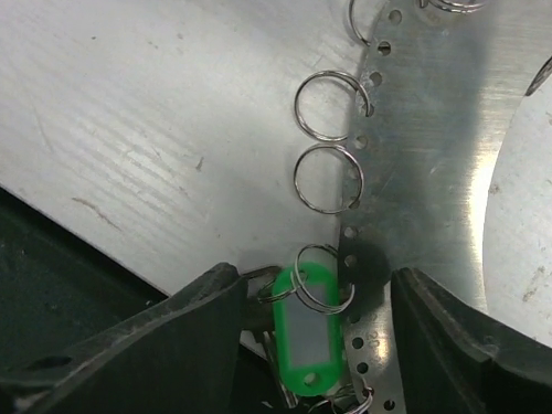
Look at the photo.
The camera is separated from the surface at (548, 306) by 16.4 centimetres.
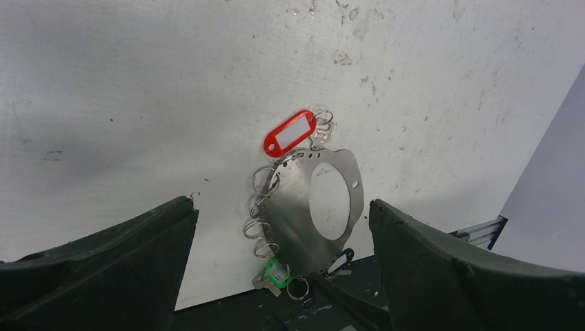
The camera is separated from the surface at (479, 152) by 46.8 centimetres.
